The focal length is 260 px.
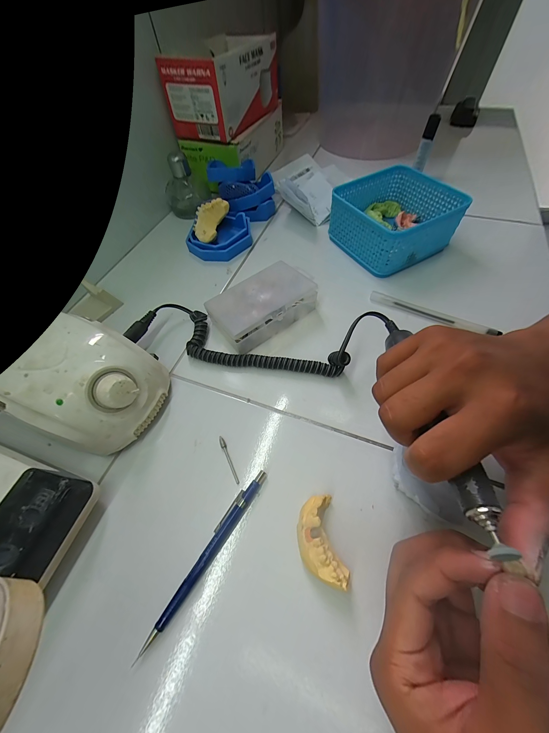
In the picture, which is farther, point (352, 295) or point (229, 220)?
point (229, 220)

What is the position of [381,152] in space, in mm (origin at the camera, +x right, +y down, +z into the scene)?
(246, -492, 592)

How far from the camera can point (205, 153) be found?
42.6 cm

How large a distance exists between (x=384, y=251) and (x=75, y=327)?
0.338 metres

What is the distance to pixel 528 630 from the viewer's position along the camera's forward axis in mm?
99

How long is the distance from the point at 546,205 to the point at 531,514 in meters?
2.247

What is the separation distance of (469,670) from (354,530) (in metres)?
0.084

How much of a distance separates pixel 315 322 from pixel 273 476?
18.3 cm

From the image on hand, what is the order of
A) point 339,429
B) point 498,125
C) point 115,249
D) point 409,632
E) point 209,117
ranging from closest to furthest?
1. point 409,632
2. point 339,429
3. point 209,117
4. point 115,249
5. point 498,125

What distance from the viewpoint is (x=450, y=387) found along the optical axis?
137 millimetres

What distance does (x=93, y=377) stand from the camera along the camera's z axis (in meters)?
0.209

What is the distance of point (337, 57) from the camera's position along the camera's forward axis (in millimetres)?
498

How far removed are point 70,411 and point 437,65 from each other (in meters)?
0.749

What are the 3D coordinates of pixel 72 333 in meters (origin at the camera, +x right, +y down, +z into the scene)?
(-0.175, -0.028, 0.223)

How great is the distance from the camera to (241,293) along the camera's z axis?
1.012ft

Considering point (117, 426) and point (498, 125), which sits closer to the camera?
point (117, 426)

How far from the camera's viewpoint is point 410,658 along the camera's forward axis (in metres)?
0.118

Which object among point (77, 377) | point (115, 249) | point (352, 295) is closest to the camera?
point (77, 377)

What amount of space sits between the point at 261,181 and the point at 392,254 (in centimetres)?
26.1

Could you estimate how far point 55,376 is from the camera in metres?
0.203

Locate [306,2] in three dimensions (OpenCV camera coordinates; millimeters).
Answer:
(63, -723, 510)

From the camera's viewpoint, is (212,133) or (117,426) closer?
(117,426)

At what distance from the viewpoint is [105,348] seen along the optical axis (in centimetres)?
22.3
